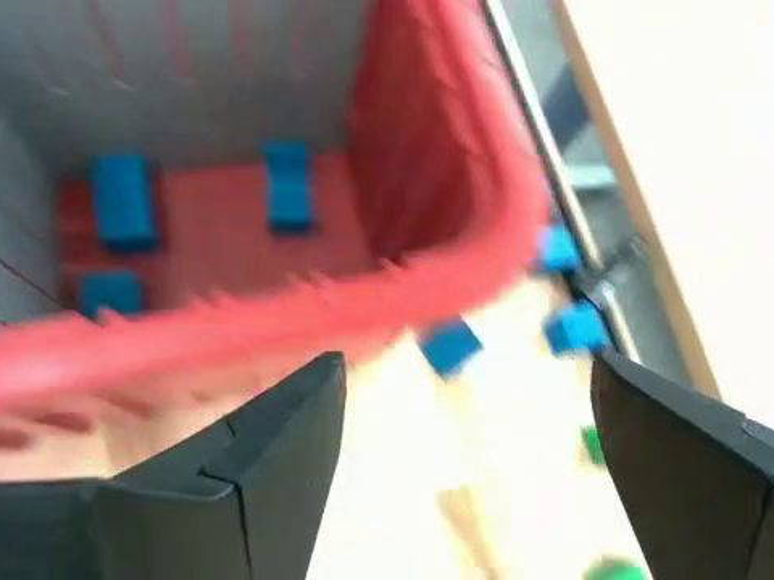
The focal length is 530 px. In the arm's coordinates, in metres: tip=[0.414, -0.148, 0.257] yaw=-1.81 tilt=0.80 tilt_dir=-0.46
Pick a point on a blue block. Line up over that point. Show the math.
Blue block: at (450, 342)
Going straight down, the gripper lands at: (364, 475)
Offset right in the image ≈ 0.054 m
Offset up in the image ≈ 0.089 m
Image right, in the arm's axes = (cos(yaw), sin(yaw)) = (cos(-1.81), sin(-1.81)) = (-0.237, -0.972)
Image up, in the arm's axes = (-sin(yaw), cos(yaw)) = (0.972, -0.237)
Move = offset right × image right + offset up × image up = 0.054 × (-0.237, -0.972) + 0.089 × (0.972, -0.237) = (0.074, -0.074) m
New position = tip + move = (0.414, -0.148) + (0.074, -0.074) = (0.488, -0.222) m
Distance to move = √(0.074² + (-0.074)²) = 0.105 m
Lined up already (within 0.02 m)? 0.105 ≥ 0.02, so no
